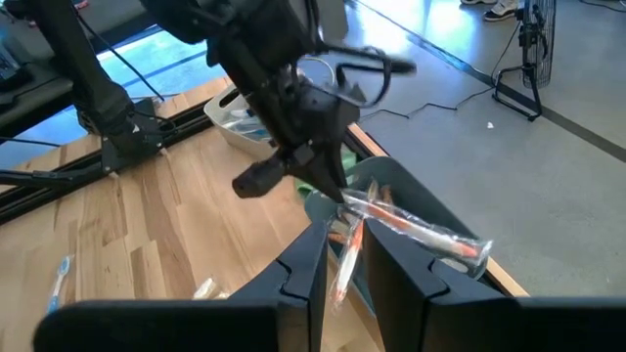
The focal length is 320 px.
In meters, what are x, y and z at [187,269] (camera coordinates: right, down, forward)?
(-0.197, 0.140, 0.471)

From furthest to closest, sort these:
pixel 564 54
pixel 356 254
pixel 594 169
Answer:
1. pixel 564 54
2. pixel 594 169
3. pixel 356 254

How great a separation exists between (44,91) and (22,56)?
19.6cm

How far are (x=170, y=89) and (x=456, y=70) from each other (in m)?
2.10

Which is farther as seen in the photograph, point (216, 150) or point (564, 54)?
point (564, 54)

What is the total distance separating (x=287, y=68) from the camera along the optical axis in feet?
0.97

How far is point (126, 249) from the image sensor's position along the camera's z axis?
20.18 inches

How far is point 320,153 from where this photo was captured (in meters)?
0.33

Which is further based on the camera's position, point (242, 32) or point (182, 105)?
point (182, 105)

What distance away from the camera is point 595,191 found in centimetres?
133.8

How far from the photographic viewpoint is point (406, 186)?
42.9 centimetres

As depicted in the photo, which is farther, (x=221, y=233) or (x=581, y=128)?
(x=581, y=128)

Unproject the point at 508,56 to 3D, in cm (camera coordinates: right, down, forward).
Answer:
(122.3, -77.4, 202.4)

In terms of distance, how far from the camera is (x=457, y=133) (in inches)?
66.09

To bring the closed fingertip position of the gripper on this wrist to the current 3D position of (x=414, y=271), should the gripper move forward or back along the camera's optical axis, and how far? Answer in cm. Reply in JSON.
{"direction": "back", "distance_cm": 4.2}

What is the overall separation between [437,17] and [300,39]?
2715mm

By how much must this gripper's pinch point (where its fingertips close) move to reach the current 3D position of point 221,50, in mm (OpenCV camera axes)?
(-96, -129, 168)

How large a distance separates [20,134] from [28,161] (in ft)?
0.39

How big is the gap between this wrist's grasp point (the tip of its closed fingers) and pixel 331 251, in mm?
347

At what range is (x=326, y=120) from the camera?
29.2 centimetres

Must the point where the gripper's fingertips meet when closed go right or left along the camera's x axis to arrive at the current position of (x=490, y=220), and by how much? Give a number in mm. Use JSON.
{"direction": "right", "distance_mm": 721}

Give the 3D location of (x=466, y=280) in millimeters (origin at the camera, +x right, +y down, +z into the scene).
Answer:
(30, 21, 64)

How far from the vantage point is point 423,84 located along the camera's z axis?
2.00m

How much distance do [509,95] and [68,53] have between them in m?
1.97

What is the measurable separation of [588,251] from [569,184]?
326mm

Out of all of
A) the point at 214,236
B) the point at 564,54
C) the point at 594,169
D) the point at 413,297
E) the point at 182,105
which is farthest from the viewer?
the point at 564,54

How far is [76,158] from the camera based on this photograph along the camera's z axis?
0.69 meters
